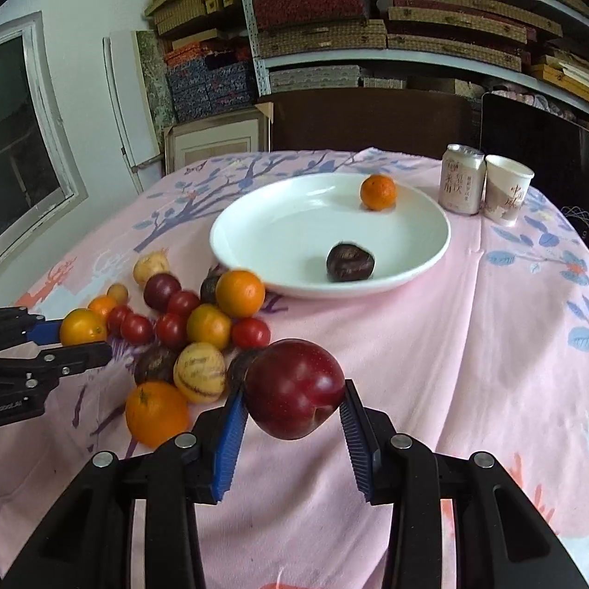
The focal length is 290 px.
To pick up the big orange near [240, 293], how wide is it across, in mm? Leave out the unit.
=> 36
How far from the big orange near [240, 293] is the dark red plum near [295, 389], in mm? Leave out the unit.
=> 113
Which one is more in the foreground, the big orange near [240, 293] or the small orange near [379, 192]?
=> big orange
How much distance lies between the striped yellow fruit near [200, 373] and the can near [462, 179], point to point, in mm? Leave out the unit.
=> 369
What's the camera depth reading for the dark purple fruit near [350, 262], in mm? Leave out the unit.
=> 232
I'd like the distance from the camera to the dark red plum. (Unit: mm) Leave out the unit.
=> 96
Which sits in front relative to the camera, the paper cup or the striped yellow fruit near [200, 373]?
=> striped yellow fruit
